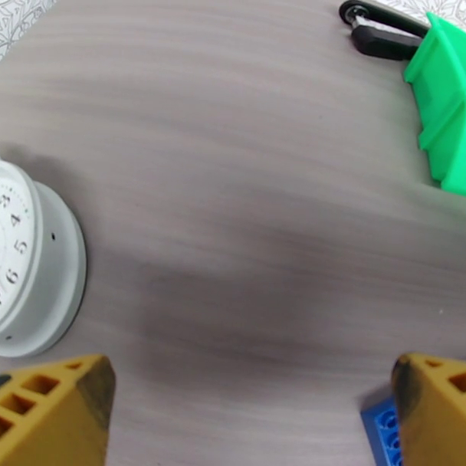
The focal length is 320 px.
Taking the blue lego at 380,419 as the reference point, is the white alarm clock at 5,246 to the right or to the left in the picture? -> left
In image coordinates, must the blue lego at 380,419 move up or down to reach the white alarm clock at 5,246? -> up
